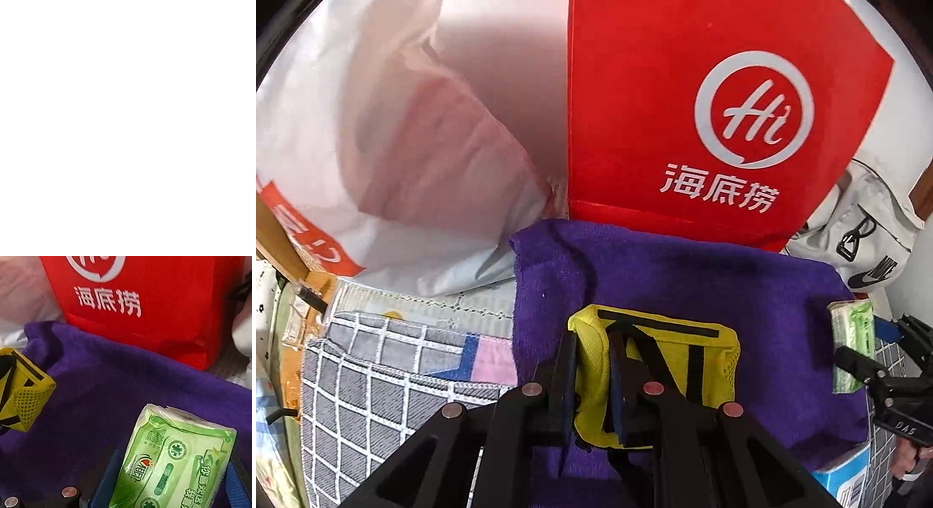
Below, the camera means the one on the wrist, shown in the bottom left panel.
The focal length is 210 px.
distance camera pixel (70, 429)
Answer: 22.0 centimeters
closer to camera: pixel (202, 464) or pixel (124, 407)?
Answer: pixel (202, 464)
The green tissue pack located at (170, 479) is it farther from camera than pixel (84, 431)? (Y/N)
Answer: N
